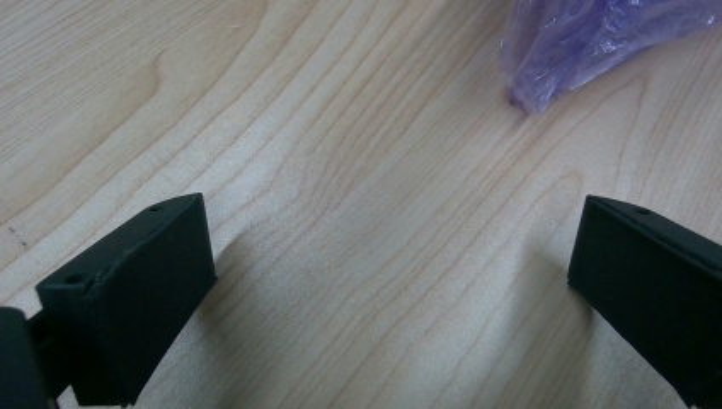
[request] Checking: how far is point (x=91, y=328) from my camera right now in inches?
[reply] 2.0 inches
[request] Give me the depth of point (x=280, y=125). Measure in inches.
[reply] 4.6 inches
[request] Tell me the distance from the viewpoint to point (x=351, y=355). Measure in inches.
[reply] 3.5 inches
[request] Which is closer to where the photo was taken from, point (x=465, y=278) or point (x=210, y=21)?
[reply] point (x=465, y=278)
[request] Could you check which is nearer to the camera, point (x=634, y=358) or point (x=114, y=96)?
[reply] point (x=634, y=358)
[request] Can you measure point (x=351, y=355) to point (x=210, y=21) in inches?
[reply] 4.9 inches
